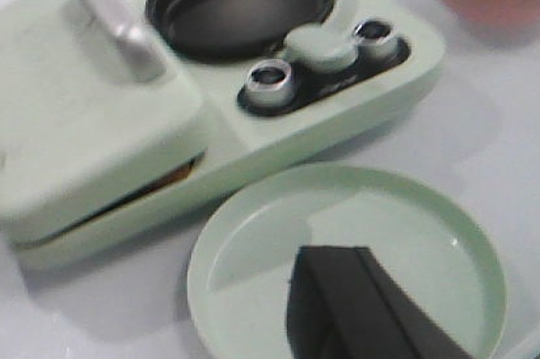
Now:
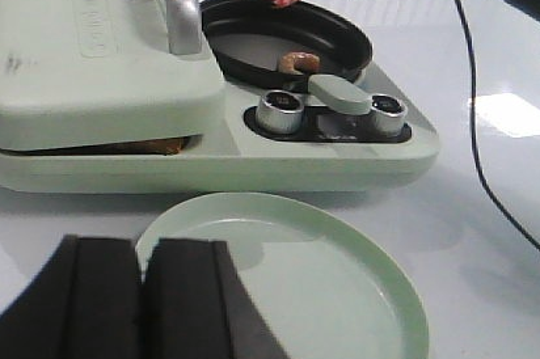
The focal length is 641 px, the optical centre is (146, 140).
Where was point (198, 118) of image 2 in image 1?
[192, 140]
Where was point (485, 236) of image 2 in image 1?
[524, 111]
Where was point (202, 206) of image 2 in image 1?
[235, 207]
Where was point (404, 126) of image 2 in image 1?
[400, 42]
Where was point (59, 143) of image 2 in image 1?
[74, 221]
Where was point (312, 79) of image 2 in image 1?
[288, 40]
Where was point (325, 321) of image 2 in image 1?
hidden
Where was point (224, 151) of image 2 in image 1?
[232, 152]
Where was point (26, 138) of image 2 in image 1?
[41, 230]
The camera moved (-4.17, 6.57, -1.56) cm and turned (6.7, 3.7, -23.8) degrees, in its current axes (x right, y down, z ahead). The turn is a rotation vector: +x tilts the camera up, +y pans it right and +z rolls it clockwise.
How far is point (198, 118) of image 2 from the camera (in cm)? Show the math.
In image 1: (192, 140)
Lens distortion: small
With the camera's turn undone = (192, 140) rotated by (-6.7, -3.7, 23.8) degrees = (133, 223)
Parallax in y = 223 − 118 = 105 px
Pixels from centre = 223 − 140 = 83 px
Depth = (focal length × move down − pixels from centre × move ahead) ÷ parallax = (641 × 6.57 − 83 × (-1.56)) ÷ 105 = (4211.37 − (-129.48)) ÷ 105 = 4340.85 ÷ 105 = 41.3 cm
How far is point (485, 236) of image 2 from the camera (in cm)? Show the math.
In image 1: (524, 111)
Lens distortion: small
With the camera's turn undone = (524, 111) rotated by (-6.7, -3.7, 23.8) degrees = (441, 328)
Parallax in y = 328 − 236 = 92 px
Pixels from centre = 328 − 140 = 188 px
Depth = (focal length × move down − pixels from centre × move ahead) ÷ parallax = (641 × 6.57 − 188 × (-1.56)) ÷ 92 = (4211.37 − (-293.28)) ÷ 92 = 4504.65 ÷ 92 = 49.0 cm
